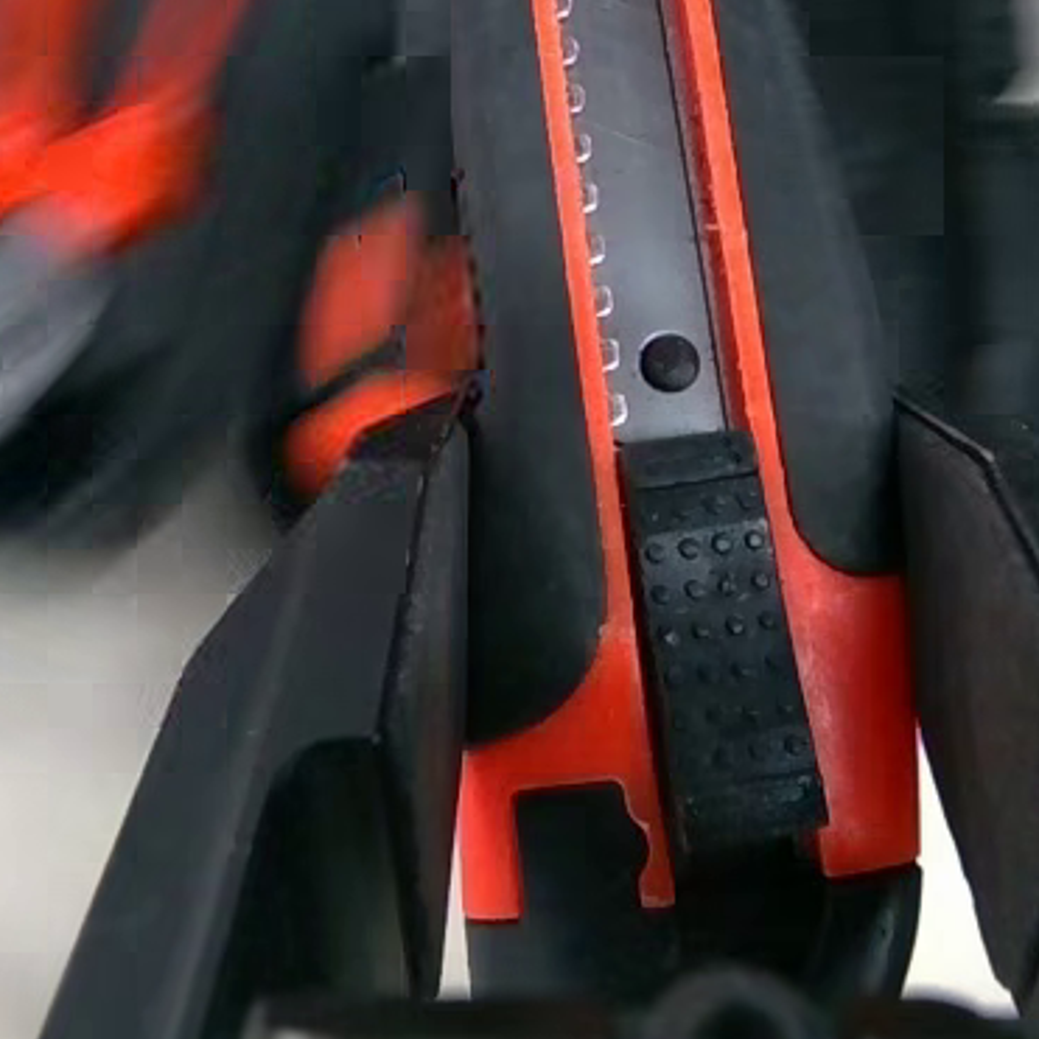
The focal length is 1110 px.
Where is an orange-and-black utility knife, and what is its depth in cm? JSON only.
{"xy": [687, 782], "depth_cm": 8.1}
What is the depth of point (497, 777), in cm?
8.4
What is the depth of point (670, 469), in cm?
8.8
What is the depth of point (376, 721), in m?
0.060
